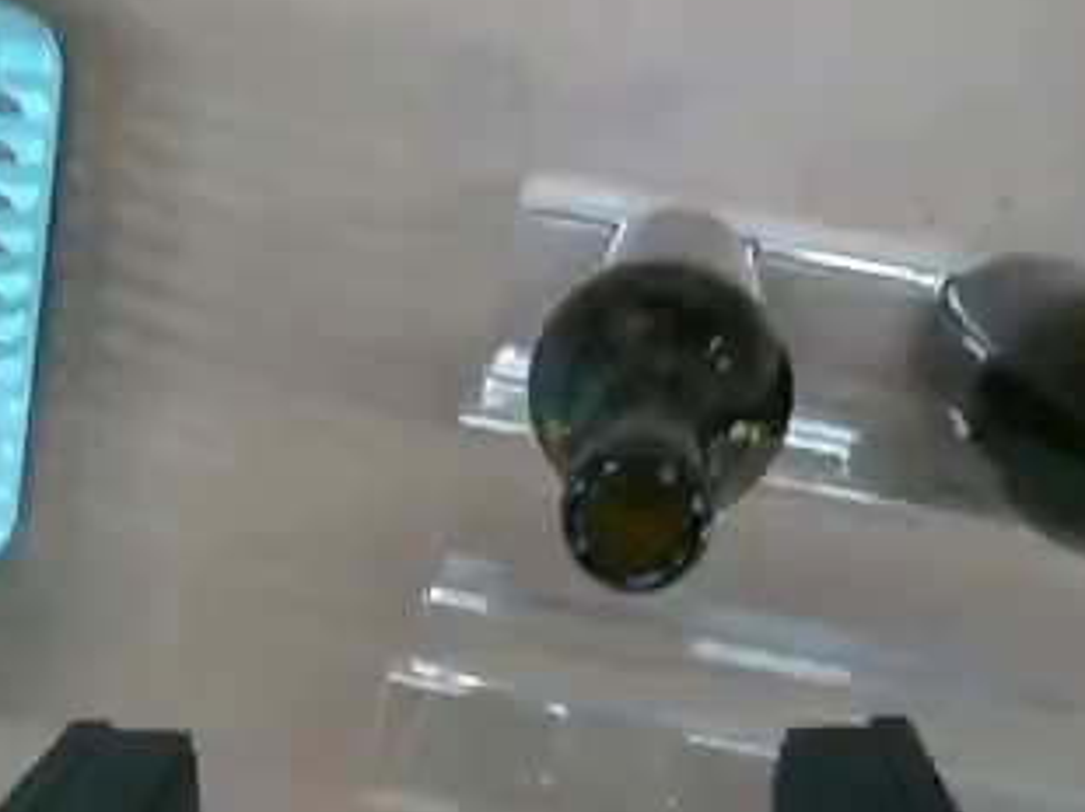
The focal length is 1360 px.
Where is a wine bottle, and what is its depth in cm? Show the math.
Position in the image: (659, 362)
Edge pixels: (557, 306), (753, 485)
Apparent size = √((753 − 557)² + (485 − 306)²) = 265 px
Real size ≈ 6.9 cm
Distance from the camera = focal length × real size / apparent size = 1360 × 6.9 / 265 = 35.4 cm
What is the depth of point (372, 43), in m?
0.586
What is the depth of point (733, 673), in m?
0.610
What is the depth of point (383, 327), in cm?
60.1
